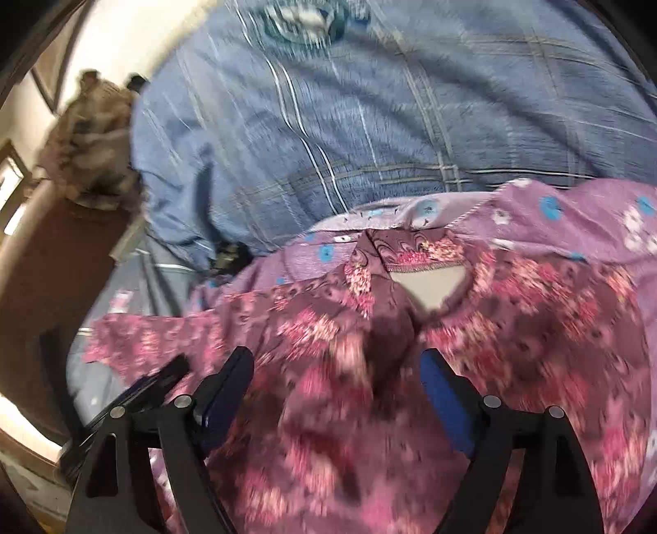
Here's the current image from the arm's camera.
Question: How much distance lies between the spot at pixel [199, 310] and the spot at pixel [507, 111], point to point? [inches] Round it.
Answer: 18 in

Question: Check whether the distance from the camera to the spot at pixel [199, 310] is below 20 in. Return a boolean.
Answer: True

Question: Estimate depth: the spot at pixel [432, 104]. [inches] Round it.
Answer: 7 in

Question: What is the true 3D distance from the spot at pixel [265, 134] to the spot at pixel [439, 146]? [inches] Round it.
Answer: 8 in

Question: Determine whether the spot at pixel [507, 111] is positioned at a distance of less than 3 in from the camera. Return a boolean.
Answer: False

